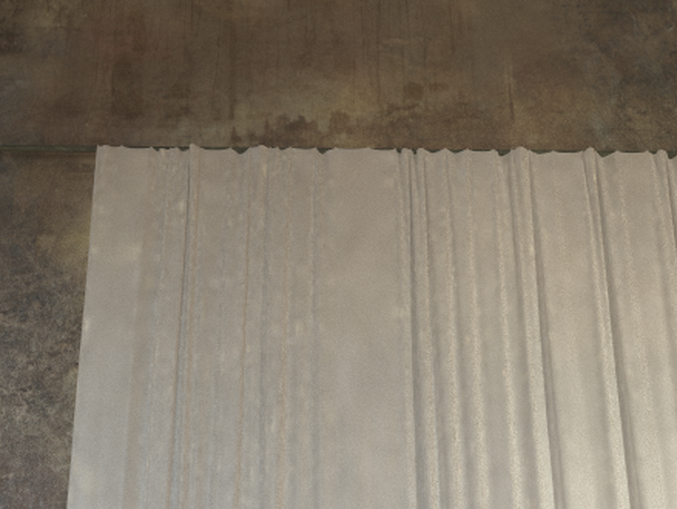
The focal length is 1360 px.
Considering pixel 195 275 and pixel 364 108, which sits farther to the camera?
pixel 364 108

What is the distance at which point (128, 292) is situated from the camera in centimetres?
1063

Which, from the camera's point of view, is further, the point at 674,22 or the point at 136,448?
the point at 674,22

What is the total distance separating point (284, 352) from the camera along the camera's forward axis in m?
10.4

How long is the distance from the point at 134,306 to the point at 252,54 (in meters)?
2.88

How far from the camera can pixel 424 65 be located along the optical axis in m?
12.4

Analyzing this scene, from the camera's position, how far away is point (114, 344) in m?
10.3

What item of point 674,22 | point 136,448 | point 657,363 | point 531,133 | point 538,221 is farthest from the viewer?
point 674,22

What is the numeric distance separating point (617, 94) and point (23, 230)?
517 cm

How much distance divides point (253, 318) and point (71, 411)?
158cm

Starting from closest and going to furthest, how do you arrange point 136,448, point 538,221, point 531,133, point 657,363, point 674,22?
point 136,448 → point 657,363 → point 538,221 → point 531,133 → point 674,22

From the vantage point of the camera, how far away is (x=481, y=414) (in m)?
10.2

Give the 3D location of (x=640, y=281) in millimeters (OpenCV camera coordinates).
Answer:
(2345, 237, 11017)

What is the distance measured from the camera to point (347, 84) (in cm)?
1224

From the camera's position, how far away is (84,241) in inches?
437

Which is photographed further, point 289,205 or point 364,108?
point 364,108

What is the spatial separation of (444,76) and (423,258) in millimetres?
2079

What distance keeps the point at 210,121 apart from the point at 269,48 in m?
0.95

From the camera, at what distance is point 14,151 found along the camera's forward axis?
1159 centimetres

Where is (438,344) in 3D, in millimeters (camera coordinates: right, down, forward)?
(763, 687, 10520)

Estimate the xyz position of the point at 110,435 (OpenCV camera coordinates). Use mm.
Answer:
(-1675, 1304, 9884)

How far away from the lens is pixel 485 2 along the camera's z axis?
42.3ft

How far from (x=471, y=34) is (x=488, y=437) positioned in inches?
161
